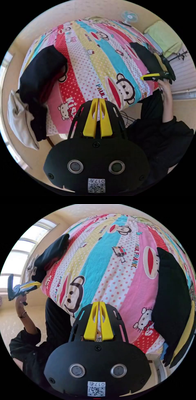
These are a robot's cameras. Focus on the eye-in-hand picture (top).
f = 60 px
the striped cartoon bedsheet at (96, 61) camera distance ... 0.326 metres.
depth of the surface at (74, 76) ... 0.304 metres.
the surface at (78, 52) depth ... 0.318 metres.
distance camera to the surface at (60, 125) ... 0.279 metres.
